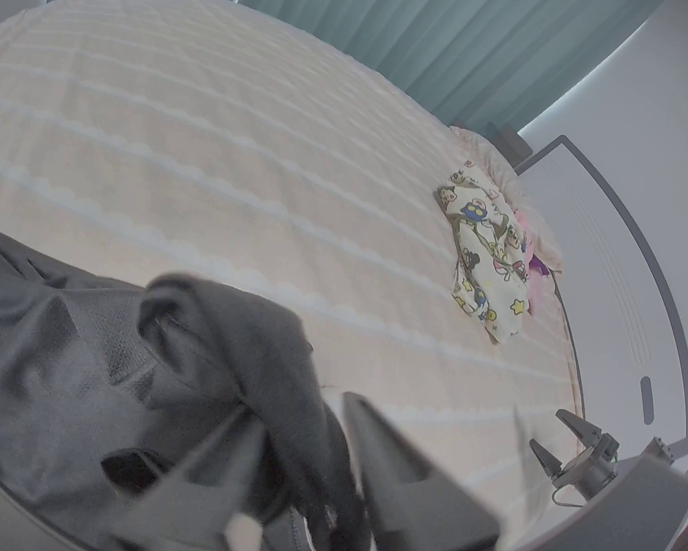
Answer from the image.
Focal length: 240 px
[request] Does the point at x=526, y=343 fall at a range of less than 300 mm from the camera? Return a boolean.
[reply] false
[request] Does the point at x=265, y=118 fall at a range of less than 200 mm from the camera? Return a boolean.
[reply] false
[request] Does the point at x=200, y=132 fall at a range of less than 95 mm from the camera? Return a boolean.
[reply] false
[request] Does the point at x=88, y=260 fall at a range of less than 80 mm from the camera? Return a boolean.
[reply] false
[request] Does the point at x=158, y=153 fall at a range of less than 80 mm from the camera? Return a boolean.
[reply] false
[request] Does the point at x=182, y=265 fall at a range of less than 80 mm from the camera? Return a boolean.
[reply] false
